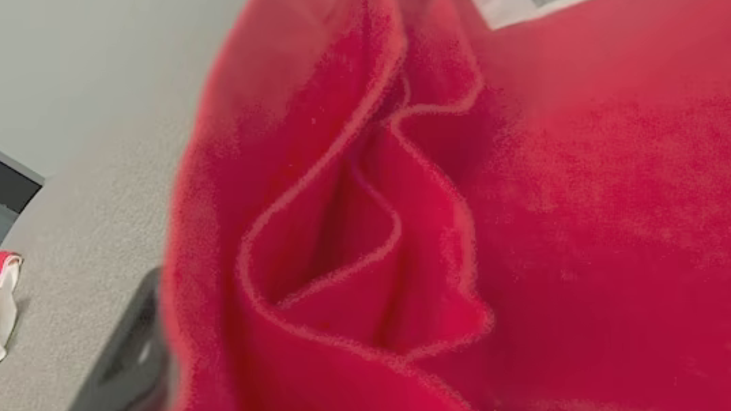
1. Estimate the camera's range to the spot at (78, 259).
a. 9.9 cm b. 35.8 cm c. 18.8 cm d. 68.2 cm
b.
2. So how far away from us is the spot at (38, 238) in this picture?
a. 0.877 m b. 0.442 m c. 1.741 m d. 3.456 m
b.
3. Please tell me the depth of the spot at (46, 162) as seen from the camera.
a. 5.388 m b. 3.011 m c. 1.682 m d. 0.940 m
d.
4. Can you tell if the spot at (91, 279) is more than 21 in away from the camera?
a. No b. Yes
a.
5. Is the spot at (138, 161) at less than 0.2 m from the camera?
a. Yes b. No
b.
